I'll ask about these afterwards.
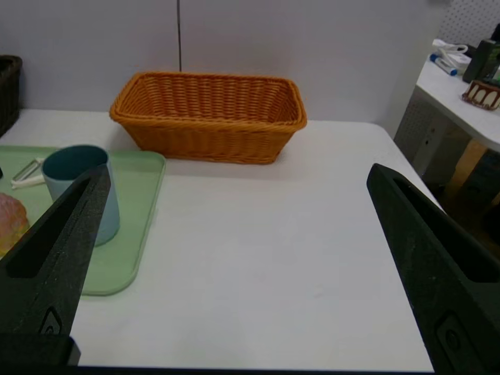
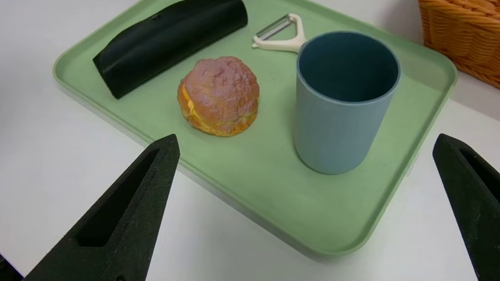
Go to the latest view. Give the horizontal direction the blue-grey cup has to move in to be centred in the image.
Left

